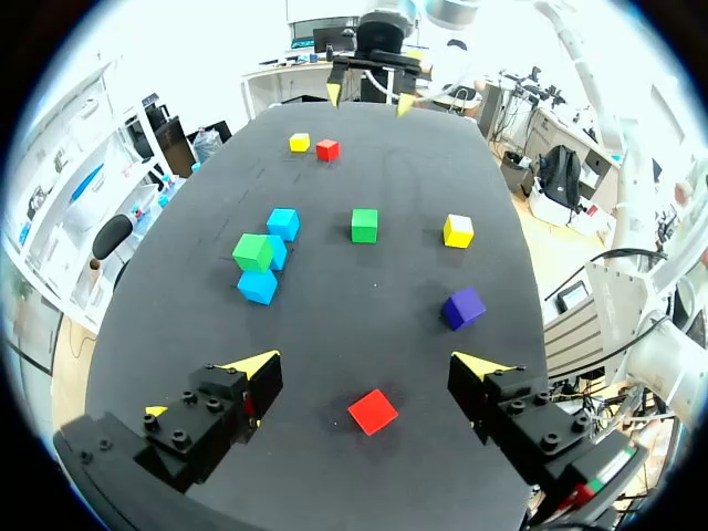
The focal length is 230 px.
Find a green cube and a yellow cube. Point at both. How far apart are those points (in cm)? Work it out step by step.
Green cube: pixel (365, 218), depth ≈ 27.4 cm
Yellow cube: pixel (458, 231), depth ≈ 26.5 cm
Difference in the image plane ≈ 11.4 cm
Depth difference = 27.4 − 26.5 = 0.9 cm
Total distance = √(difference in the image plane² + depth difference²) = √(11.4² + 0.9²) = 11.4 cm
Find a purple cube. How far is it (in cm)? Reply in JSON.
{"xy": [462, 309], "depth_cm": 21.0}
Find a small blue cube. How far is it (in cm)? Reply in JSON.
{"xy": [283, 221], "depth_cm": 27.0}
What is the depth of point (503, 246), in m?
0.294
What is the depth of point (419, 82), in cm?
166.2
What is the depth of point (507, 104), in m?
1.659
